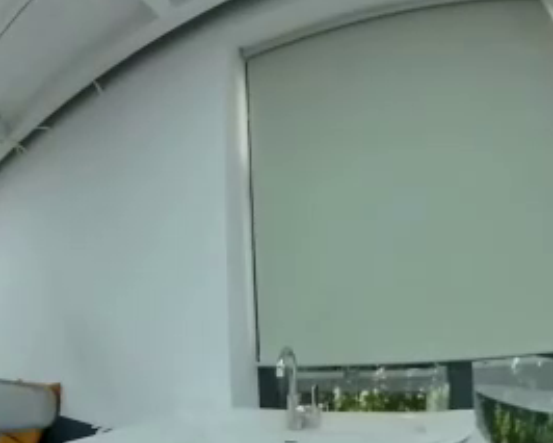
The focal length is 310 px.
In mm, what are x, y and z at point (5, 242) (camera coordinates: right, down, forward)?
(-2082, 58, 1985)

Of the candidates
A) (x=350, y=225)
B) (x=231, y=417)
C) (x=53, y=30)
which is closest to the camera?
(x=231, y=417)

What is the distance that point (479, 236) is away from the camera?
0.98m

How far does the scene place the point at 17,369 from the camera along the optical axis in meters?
1.52

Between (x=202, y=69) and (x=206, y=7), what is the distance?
34.9 centimetres

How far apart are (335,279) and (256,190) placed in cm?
52.3

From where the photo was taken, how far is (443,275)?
38.86 inches

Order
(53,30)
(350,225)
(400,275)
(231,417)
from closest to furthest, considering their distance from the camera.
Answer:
(231,417) → (400,275) → (350,225) → (53,30)

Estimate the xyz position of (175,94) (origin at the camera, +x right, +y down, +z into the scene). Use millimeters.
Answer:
(-495, -651, 1551)

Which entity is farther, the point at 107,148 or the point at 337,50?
the point at 107,148

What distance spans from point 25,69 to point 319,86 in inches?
77.27

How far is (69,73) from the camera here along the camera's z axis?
1867 millimetres

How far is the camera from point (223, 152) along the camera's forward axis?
1.30 meters

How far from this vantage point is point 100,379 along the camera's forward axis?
120.1 centimetres

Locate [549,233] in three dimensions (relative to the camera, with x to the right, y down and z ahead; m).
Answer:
(0.923, -0.004, 0.892)

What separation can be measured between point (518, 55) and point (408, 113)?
1.894 feet

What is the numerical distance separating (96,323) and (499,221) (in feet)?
5.66

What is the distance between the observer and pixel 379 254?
3.587 ft

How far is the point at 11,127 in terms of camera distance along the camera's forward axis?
2.14m

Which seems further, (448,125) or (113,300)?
(113,300)

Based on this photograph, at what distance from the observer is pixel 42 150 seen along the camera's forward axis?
206.9cm

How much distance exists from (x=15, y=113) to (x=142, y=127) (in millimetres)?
1564
